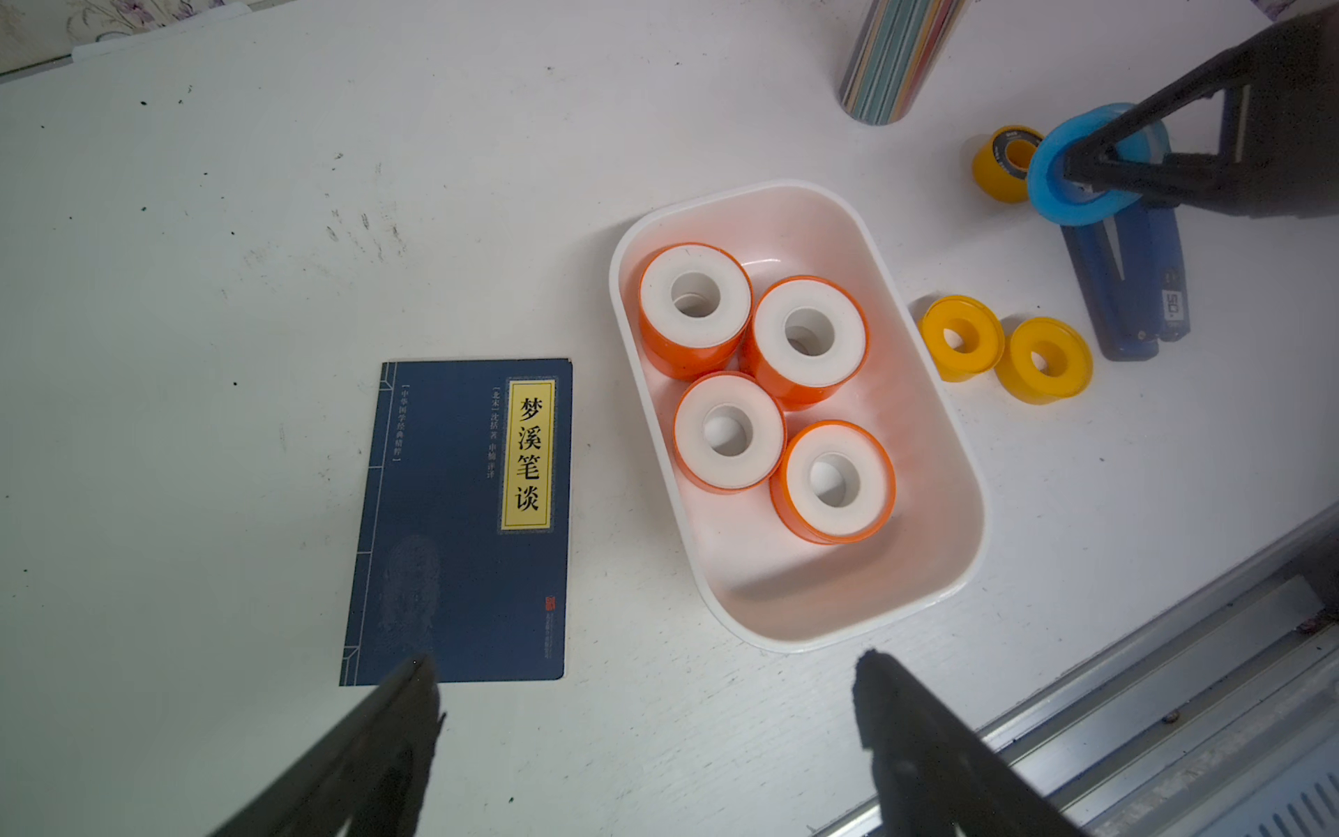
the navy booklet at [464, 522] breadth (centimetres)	12.8
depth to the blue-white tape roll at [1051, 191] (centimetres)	27.4
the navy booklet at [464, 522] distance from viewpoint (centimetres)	28.8
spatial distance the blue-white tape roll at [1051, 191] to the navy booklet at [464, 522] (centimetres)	39.5
